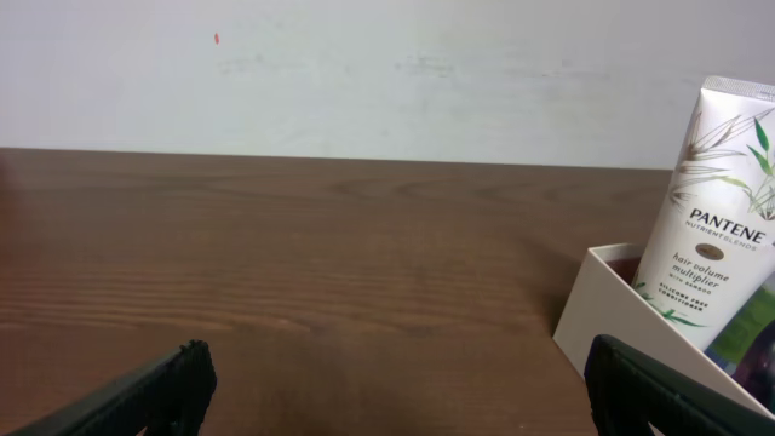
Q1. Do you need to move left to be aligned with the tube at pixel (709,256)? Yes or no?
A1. No.

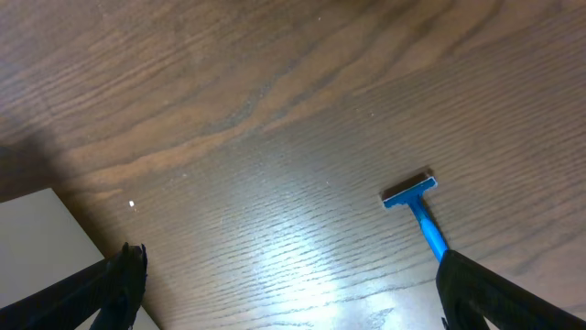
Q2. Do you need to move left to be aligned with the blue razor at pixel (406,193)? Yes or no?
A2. No.

